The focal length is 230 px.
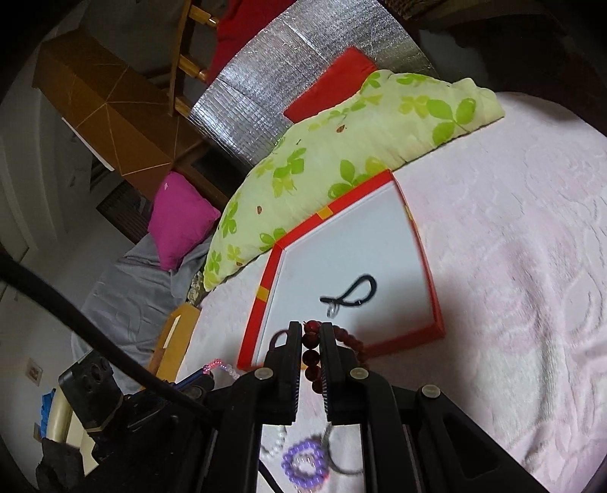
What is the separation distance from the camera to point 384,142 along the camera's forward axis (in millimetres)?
337

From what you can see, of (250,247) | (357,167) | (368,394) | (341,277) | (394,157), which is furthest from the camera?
(250,247)

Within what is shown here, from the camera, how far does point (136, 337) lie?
2.286ft

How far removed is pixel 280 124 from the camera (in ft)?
2.91

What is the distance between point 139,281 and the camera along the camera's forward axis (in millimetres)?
842

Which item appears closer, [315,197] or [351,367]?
[351,367]

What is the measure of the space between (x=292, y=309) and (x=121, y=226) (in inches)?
185.49

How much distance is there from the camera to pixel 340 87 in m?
0.65

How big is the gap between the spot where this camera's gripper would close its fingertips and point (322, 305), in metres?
0.17

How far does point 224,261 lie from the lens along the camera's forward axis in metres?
0.63

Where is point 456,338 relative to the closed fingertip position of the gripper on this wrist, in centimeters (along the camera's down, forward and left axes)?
(2.2, 2.6, -12.0)

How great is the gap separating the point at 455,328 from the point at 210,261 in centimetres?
68.7

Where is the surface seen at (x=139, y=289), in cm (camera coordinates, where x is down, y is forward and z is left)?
(9.9, 82.0, 73.3)

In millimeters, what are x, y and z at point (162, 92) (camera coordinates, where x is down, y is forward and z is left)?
(-1019, 871, 844)

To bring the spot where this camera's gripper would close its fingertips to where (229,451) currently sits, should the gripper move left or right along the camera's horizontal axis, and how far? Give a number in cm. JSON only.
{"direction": "left", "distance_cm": 2.1}

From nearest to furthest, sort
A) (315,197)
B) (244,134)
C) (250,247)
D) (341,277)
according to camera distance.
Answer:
(341,277) < (315,197) < (250,247) < (244,134)

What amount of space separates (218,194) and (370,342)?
1.01 metres

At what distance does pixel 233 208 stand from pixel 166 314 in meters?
0.54

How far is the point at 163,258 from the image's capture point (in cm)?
89.8

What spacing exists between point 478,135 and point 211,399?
45.5cm

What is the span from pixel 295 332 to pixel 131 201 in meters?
5.01

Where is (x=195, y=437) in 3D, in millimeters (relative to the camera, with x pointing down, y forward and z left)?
(52, 51, 34)

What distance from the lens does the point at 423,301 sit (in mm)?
195

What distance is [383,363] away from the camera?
19.0 centimetres

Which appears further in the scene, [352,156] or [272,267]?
[272,267]

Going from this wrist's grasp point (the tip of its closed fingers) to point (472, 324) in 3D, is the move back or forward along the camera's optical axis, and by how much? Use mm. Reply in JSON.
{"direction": "forward", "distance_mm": 23}

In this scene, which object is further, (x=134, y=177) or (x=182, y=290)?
(x=134, y=177)
